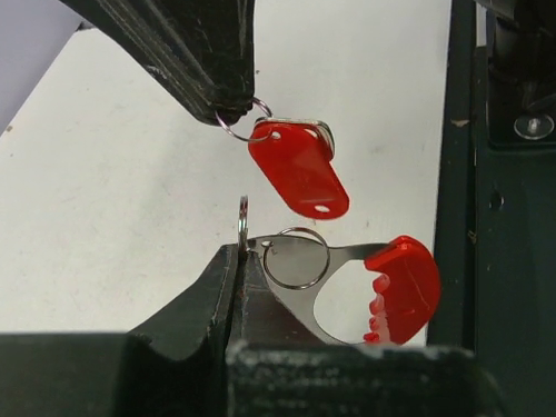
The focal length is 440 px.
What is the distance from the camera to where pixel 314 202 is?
144mm

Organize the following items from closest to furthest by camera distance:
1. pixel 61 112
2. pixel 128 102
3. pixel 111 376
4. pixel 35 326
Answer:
pixel 111 376, pixel 35 326, pixel 128 102, pixel 61 112

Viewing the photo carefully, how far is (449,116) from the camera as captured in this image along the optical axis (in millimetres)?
444

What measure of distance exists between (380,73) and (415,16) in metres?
0.102

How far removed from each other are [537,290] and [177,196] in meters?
0.357

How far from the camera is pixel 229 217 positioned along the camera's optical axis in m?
0.456

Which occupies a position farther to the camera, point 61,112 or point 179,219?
point 61,112

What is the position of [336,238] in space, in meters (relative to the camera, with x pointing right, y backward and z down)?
(0.053, -0.401, 0.027)

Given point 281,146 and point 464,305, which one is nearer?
point 281,146

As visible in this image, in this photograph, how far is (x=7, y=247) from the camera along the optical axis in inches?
21.60

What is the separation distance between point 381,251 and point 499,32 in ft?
1.123

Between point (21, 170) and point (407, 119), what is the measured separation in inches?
21.80

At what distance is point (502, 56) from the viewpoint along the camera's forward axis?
0.414 metres

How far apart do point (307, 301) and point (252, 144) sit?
0.065 meters

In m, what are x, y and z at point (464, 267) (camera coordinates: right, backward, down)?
(0.148, -0.356, 0.047)

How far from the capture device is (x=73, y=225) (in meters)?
0.531

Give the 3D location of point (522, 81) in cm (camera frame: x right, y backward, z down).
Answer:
(22.7, -41.6, -11.8)

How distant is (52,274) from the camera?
0.496 metres

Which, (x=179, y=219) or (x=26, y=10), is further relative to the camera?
(x=26, y=10)

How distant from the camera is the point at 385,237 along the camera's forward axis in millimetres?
387

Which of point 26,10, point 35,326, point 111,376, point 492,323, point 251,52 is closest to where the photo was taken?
point 111,376

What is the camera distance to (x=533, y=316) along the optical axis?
0.316 m

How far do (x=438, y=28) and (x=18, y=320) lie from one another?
1.921 ft
